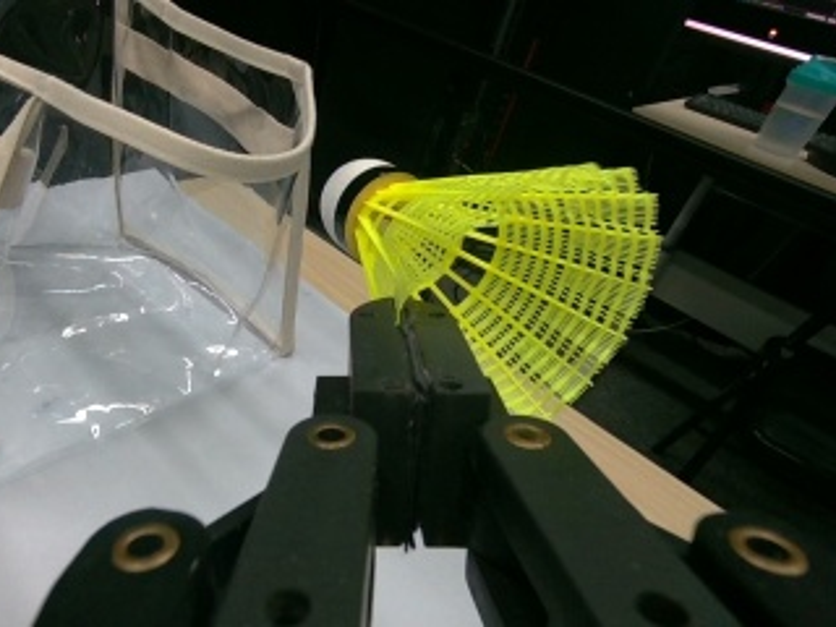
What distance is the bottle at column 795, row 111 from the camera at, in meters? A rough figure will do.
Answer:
approximately 0.92 m
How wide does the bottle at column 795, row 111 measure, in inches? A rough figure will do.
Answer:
approximately 3 in
